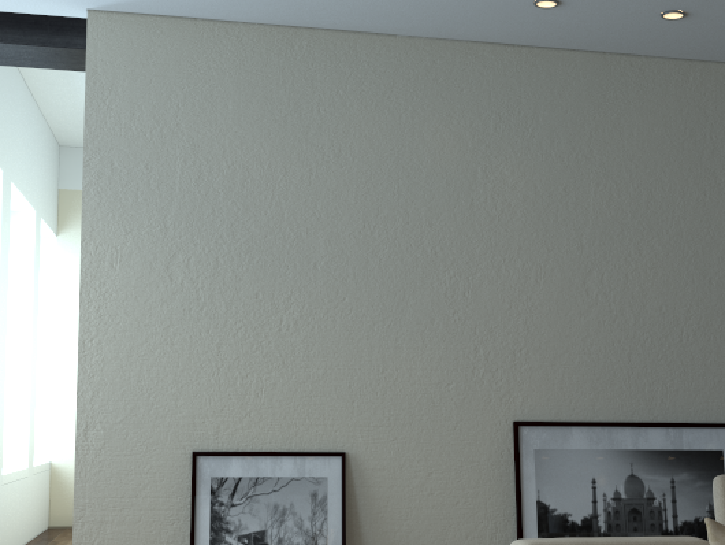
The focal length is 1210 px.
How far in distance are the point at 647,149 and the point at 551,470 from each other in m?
1.69

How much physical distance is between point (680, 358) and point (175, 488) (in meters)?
2.53

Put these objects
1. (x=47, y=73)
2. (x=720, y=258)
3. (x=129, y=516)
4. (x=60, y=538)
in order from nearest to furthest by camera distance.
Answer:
(x=129, y=516), (x=720, y=258), (x=47, y=73), (x=60, y=538)

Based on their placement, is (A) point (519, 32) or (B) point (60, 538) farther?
(B) point (60, 538)

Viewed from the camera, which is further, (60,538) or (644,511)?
(60,538)

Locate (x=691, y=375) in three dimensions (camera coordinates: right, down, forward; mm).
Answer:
(1653, 516, 5965)

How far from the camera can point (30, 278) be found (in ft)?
37.4

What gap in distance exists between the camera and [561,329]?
591cm

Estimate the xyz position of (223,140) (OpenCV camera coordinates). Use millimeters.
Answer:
(-638, -610, 5808)

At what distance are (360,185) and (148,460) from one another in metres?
1.61

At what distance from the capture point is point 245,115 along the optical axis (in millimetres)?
5836

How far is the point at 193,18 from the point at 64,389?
7750 mm

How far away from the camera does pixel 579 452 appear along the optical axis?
581cm

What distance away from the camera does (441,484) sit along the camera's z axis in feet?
18.8

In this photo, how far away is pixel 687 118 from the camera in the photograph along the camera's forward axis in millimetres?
6122

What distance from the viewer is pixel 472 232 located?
5.91m

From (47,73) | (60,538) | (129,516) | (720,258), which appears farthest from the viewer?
(60,538)

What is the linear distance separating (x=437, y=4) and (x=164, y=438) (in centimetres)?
231

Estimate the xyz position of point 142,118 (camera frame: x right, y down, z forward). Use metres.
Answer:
(-1.00, -0.70, 5.77)

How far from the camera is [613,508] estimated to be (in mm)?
5743

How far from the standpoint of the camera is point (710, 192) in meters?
6.09

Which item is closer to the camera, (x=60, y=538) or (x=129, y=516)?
(x=129, y=516)

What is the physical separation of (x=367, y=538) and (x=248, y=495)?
596mm
